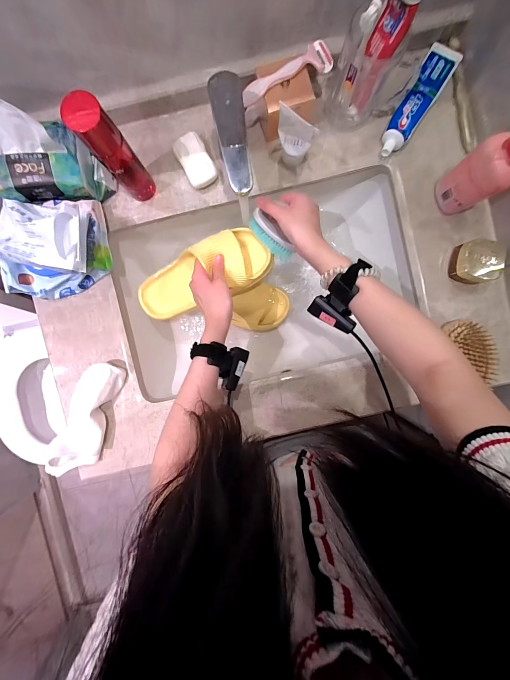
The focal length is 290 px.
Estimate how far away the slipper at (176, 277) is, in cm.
49.0
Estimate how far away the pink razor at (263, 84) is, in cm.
40.9
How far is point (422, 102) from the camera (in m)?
0.45
